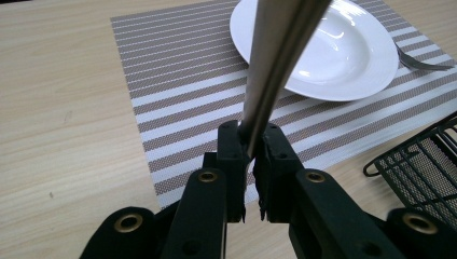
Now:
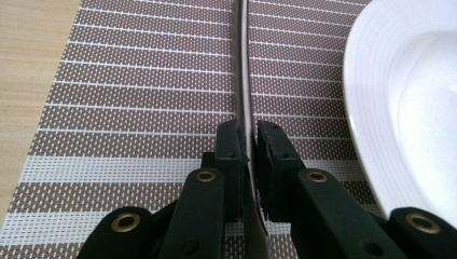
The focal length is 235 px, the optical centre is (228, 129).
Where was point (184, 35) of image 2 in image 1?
[166, 43]
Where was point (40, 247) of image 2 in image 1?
[151, 121]
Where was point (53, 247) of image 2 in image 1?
[155, 120]
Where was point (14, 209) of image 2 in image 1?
[136, 115]
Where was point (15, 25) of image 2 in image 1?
[97, 61]
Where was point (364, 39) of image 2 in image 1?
[237, 20]
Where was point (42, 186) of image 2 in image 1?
[141, 106]
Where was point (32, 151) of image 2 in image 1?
[131, 98]
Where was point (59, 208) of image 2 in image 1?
[151, 110]
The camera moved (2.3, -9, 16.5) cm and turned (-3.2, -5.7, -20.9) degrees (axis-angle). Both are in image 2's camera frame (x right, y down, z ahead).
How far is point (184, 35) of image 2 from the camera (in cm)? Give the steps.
In image 1: (166, 43)
Lens distortion: small
With the camera's turn undone = (166, 43) rotated by (3.2, 5.7, 20.9) degrees = (226, 17)
Shift in x = 226 - 184 = 42 px
Pixels from centre = 226 - 228 = -2 px
Depth = (focal length * move right - pixels from centre * move ahead) / shift = (235 * 2.3 - (-2) * 16.5) / 42 = (540.5 - (-33)) / 42 = 573.5 / 42 = 13.7 cm
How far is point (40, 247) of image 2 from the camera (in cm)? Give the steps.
In image 1: (151, 121)
Lens distortion: small
With the camera's turn undone = (151, 121) rotated by (3.2, 5.7, 20.9) degrees = (185, 86)
Shift in y = 86 - 247 = -161 px
Pixels from centre = 86 - 129 = -43 px
Depth = (focal length * move down - pixels from centre * move ahead) / shift = (235 * (-9) - (-43) * 16.5) / (-161) = (-2115 - (-709.5)) / (-161) = -1405.5 / (-161) = 8.7 cm
